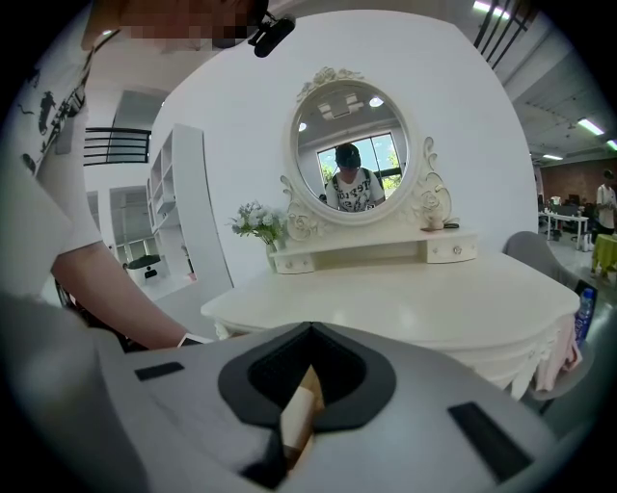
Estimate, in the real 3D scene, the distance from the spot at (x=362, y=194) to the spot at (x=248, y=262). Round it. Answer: approximately 74 cm
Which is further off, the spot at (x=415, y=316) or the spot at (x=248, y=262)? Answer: the spot at (x=248, y=262)
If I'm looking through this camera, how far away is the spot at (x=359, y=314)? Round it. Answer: approximately 26 cm
